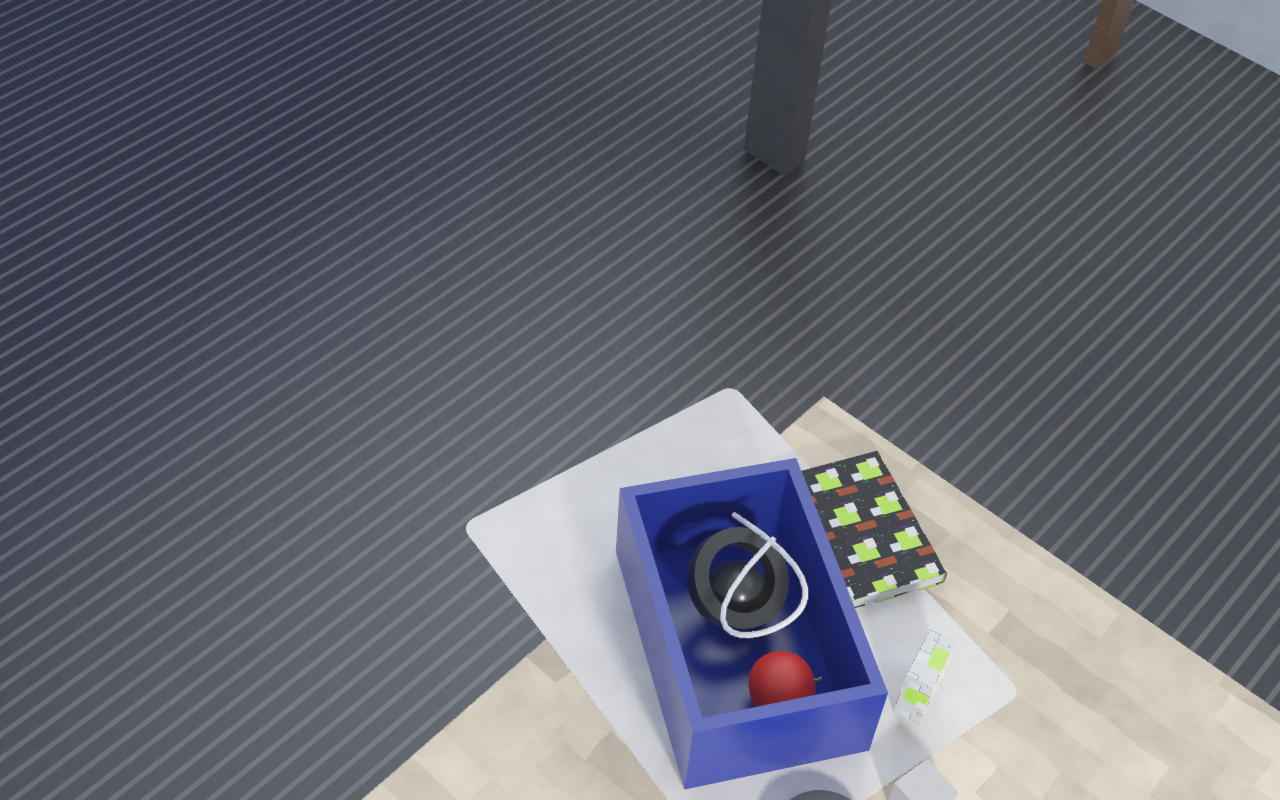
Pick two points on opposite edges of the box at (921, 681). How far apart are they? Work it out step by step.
Actual size ~ 9.5 cm
Edges: (904, 716), (944, 636)
Size in pixels = sqrt((944 - 904)**2 + (716 - 636)**2) = 89 px
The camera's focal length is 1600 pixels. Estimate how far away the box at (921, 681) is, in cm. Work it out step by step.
Depth = focal length * actual size / size in pixels = 1600 * 9.5 / 89 = 170.8 cm
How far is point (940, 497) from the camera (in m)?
1.887
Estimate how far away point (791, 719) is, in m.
1.567
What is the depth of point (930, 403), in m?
3.005
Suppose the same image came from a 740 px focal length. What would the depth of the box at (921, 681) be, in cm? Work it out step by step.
Depth = focal length * actual size / size in pixels = 740 * 9.5 / 89 = 79.0 cm
